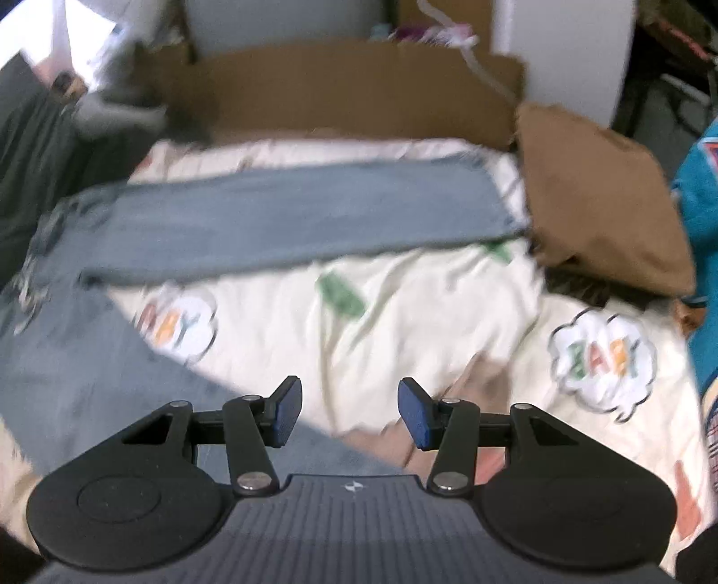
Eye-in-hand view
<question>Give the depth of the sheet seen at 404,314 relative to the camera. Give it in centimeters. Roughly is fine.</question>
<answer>33 centimeters</answer>
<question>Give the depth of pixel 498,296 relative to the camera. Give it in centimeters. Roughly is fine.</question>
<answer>33 centimeters</answer>
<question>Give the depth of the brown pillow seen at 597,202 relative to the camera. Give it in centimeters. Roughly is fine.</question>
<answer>31 centimeters</answer>
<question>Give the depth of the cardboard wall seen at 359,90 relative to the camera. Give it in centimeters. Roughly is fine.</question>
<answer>56 centimeters</answer>
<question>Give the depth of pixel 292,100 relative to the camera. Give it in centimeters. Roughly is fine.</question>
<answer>62 centimeters</answer>
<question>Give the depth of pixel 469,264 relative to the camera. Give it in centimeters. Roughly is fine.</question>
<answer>37 centimeters</answer>
